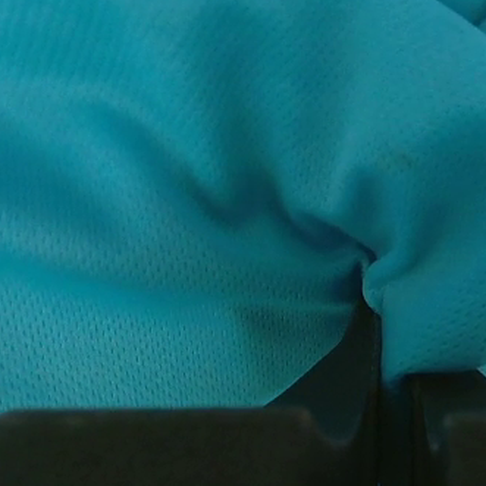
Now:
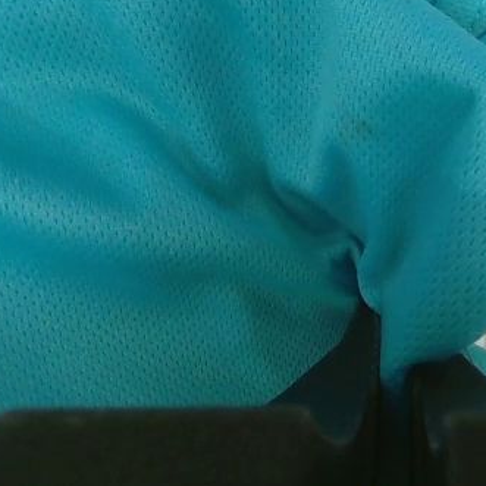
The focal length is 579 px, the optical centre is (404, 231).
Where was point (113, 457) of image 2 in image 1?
on the gripper
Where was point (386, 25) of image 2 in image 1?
moved
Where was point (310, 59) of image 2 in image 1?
moved
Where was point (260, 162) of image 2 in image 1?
moved
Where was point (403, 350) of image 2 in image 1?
on the gripper
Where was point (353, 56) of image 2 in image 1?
moved
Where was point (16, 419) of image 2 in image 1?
on the gripper
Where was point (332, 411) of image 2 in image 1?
on the gripper
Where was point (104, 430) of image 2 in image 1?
on the gripper
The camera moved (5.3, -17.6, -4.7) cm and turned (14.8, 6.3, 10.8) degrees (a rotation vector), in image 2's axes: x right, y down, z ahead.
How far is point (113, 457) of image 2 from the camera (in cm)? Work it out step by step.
Match in image 1: it moves with the camera, so can't triangulate
Estimated depth: about 3.2 cm
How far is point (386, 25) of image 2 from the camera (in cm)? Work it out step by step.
Match in image 1: it moved, so can't triangulate
Estimated depth: about 10.9 cm
